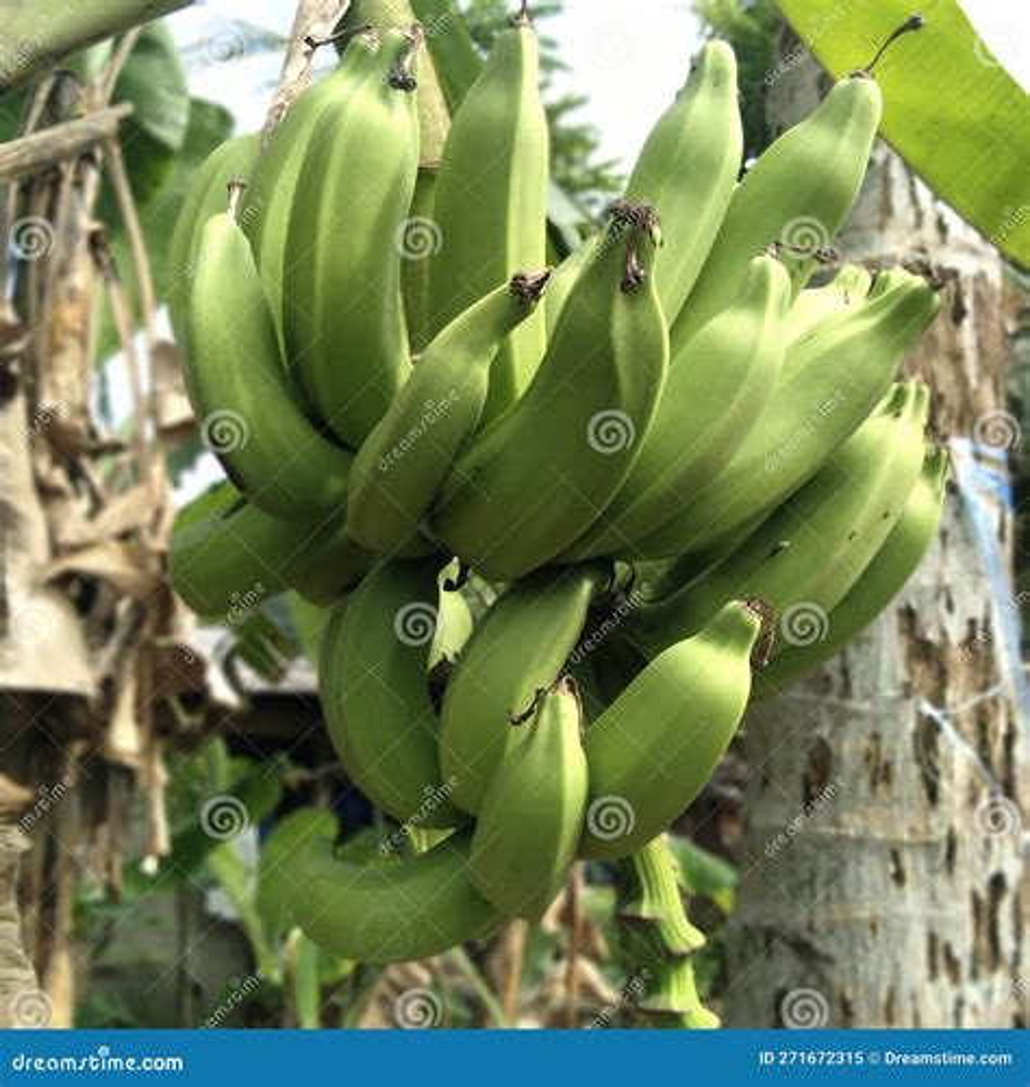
**Question:** 6 centimeters wide hole, the banana stem near (659, 942) pass or not
Reply YES or NO.
**Answer:** YES

**Question:** Please tell me the depth of the green banana near (353, 248) as seen from the camera. I need it in centimeters. Roughly is fine. Number only.
**Answer:** 94

**Question:** will need to grip the green banana near (353, 248), how wide is it
I need it in centimeters. Roughly is fine. Number only.
**Answer:** 4

**Question:** How far away from the viewer does the banana stem near (659, 942) sit (centimeters)? Roughly is fine. Number only.
**Answer:** 104

